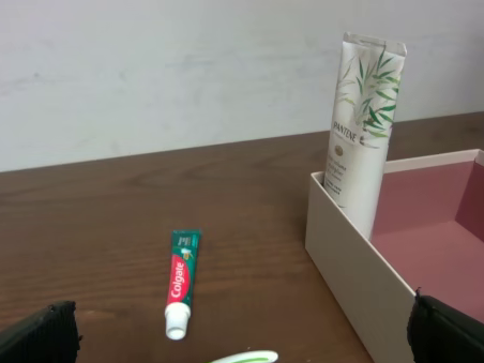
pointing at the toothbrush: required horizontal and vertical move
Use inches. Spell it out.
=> Right: zero inches and down: six inches.
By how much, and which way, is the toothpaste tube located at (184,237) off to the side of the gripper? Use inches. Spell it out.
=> Left: two inches.
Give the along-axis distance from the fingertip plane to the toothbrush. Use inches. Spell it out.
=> Four inches.
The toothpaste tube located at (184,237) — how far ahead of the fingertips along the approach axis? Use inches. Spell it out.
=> Ten inches.
